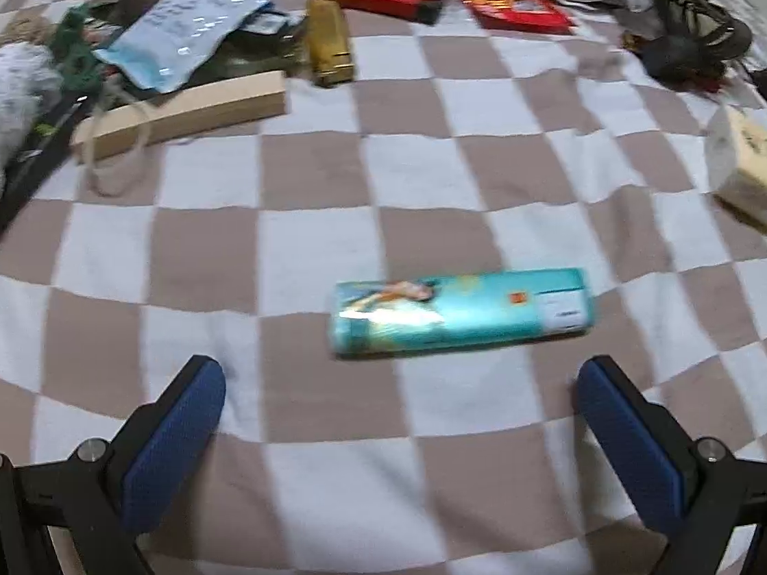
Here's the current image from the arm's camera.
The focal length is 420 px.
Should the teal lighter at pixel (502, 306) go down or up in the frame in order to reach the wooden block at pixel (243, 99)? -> up
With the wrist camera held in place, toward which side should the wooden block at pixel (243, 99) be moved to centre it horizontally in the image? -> right
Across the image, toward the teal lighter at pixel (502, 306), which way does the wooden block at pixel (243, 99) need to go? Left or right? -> right
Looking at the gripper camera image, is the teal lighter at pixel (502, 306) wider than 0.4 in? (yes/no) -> yes
